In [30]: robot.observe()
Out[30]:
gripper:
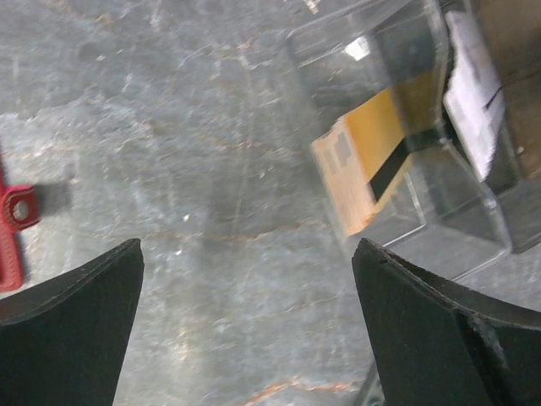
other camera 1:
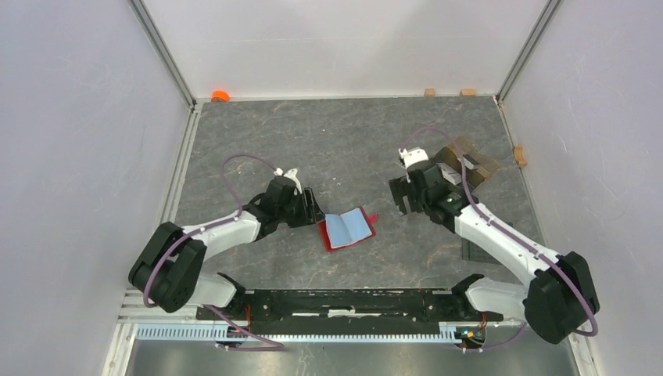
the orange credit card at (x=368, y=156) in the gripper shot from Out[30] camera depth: 19.9 centimeters
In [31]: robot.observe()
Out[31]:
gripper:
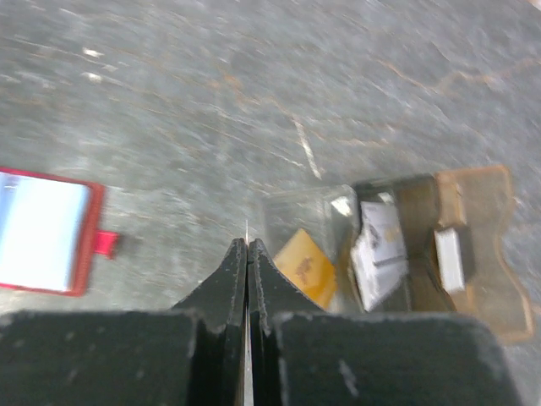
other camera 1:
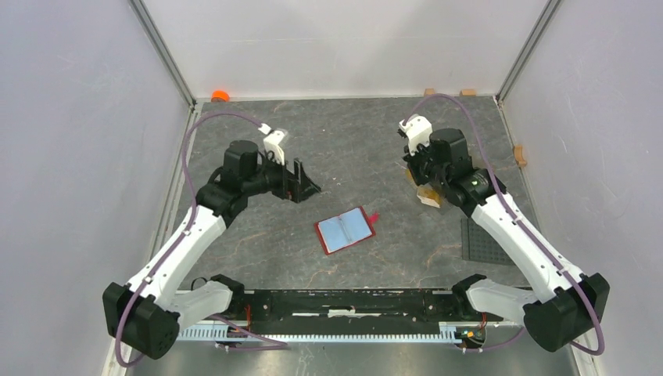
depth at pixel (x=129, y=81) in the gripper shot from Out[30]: 21.8 centimeters
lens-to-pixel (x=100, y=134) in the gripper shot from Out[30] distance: 21.8 centimeters
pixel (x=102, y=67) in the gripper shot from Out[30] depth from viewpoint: 21.3 centimeters
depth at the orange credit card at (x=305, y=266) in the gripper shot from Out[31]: 35.0 centimeters
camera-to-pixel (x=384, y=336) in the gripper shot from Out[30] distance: 11.7 centimeters
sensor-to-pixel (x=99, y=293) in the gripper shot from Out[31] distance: 32.7 centimeters
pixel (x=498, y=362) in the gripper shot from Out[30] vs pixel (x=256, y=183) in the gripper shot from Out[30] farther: pixel (x=256, y=183) in the gripper shot from Out[30]
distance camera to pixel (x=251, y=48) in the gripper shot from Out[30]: 23.2 centimeters
